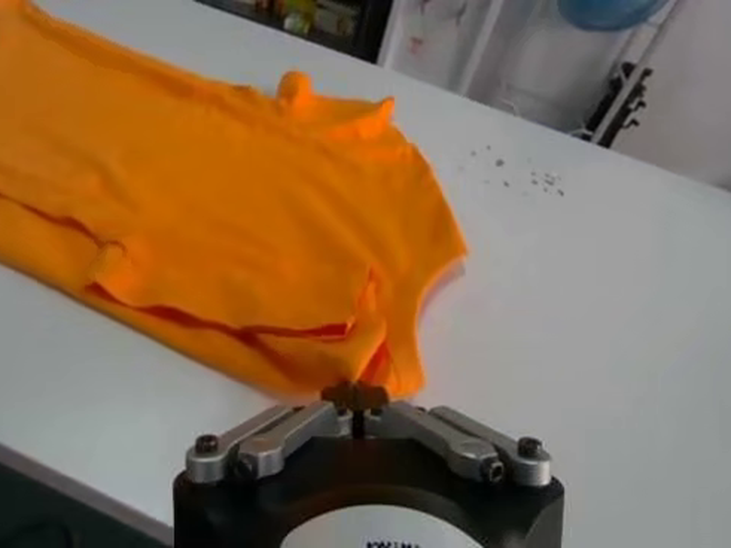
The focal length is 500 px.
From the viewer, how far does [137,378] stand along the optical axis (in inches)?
9.94

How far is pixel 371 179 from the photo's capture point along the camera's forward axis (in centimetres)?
44.4

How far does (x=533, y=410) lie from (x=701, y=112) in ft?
6.255

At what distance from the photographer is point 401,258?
37.6 centimetres

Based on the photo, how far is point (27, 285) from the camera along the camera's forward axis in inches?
10.77

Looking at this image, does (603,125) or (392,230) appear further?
(603,125)

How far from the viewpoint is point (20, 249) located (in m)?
0.284

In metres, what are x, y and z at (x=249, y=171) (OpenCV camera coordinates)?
(-0.098, -0.086, 0.409)

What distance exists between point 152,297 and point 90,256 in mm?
51

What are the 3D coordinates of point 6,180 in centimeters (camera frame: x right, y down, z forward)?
(-24.8, -6.4, 32.1)

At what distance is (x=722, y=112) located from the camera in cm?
176.0

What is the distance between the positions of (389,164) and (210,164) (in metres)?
0.166

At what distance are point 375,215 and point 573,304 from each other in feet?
0.562

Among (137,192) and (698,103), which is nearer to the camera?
(137,192)

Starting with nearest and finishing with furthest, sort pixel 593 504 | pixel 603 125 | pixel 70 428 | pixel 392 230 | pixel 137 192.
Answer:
pixel 70 428 → pixel 593 504 → pixel 137 192 → pixel 392 230 → pixel 603 125

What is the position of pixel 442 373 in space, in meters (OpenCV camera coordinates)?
(0.048, 0.062, 0.312)

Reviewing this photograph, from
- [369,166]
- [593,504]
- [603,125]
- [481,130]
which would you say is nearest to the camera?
[593,504]

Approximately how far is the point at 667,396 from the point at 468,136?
33.9 cm

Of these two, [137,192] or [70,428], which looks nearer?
[70,428]

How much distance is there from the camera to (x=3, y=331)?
0.249 meters

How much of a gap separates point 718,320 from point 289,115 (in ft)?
1.379

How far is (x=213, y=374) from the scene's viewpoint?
10.54 inches

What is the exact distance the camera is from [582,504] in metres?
0.273
